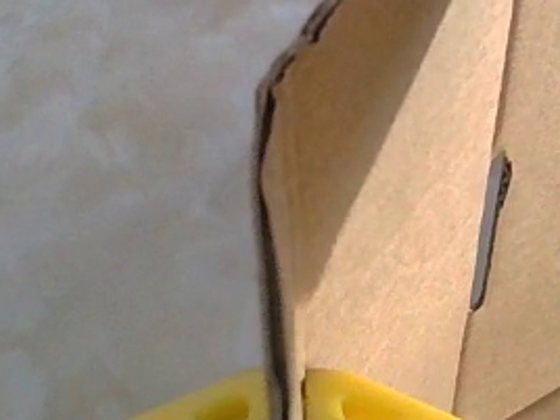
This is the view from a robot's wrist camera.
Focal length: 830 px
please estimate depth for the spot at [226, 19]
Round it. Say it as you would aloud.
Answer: twenty-nine centimetres
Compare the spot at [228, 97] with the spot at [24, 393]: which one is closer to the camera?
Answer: the spot at [24, 393]
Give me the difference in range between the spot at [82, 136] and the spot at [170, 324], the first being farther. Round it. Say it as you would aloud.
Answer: four centimetres
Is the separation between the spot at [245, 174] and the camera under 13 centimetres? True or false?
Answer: false
